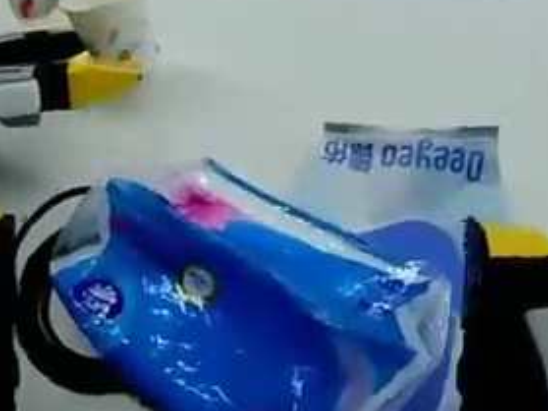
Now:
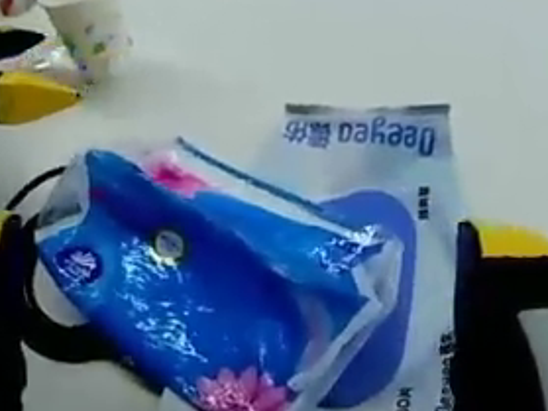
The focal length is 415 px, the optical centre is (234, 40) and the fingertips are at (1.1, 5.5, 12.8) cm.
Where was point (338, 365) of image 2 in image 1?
out of view
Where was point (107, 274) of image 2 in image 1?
[128, 310]
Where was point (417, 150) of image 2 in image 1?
[464, 175]
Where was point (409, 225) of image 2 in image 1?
[454, 259]
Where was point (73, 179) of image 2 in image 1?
[94, 204]
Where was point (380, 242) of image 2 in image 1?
[425, 280]
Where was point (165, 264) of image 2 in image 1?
[192, 303]
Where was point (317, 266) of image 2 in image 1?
[357, 307]
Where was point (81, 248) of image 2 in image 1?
[100, 281]
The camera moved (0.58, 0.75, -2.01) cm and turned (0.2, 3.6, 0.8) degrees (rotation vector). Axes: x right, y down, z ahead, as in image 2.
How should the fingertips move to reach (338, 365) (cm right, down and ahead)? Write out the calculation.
In image 1: out of view, so can't triangulate
Depth ≈ 10.3 cm
Right of the camera ≈ 3.5 cm
Down from the camera ≈ 10.8 cm
From the fingertips = (right, down, depth) − fingertips = (3.5, 10.8, 10.3) − (1.1, 5.5, 12.8) = (2.4, 5.3, -2.5) cm
If I closed now, would that point be between the fingertips? no
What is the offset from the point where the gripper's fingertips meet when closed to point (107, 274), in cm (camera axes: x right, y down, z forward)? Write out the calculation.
In image 1: (128, 310)
Lens distortion: too large to triangulate
Depth ≈ 15.1 cm
Right of the camera ≈ -5.4 cm
Down from the camera ≈ 10.0 cm
From the fingertips = (right, down, depth) − fingertips = (-5.4, 10.0, 15.1) − (1.1, 5.5, 12.8) = (-6.5, 4.5, 2.3) cm
If I closed now, would that point be between the fingertips? no
